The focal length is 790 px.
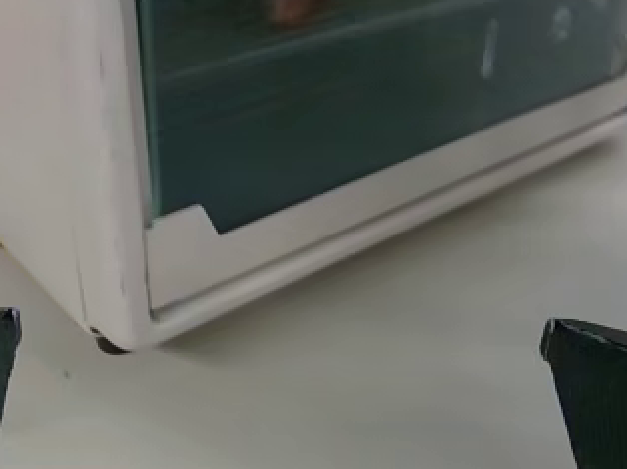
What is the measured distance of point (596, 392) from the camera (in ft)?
0.306

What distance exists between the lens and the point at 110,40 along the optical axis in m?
0.183

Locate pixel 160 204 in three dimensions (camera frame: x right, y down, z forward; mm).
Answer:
(-42, -8, 213)

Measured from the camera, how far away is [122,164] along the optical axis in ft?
0.646

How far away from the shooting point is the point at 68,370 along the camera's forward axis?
0.262 m

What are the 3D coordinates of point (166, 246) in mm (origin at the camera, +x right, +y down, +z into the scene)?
(-41, 3, 218)

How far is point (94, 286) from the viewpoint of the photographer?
224mm

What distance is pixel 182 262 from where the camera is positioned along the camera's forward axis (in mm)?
224

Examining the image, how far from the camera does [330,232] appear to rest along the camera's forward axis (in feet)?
0.850

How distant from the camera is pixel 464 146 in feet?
0.963

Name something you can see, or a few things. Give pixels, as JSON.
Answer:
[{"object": "sausage tray", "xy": [428, 10]}]

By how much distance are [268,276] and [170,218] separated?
0.043 meters
